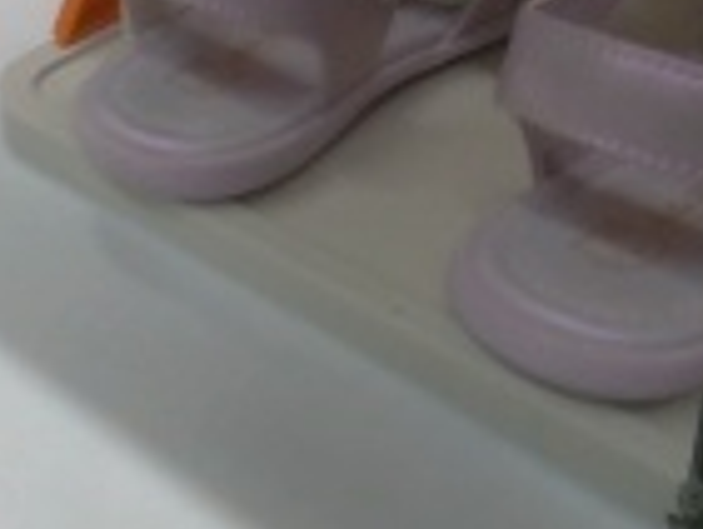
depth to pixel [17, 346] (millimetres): 217
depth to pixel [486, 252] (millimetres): 219
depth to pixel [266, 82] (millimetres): 250
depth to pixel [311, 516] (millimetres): 191
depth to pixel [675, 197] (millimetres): 229
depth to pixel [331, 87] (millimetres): 249
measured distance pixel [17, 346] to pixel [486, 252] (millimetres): 96
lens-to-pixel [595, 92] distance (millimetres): 185
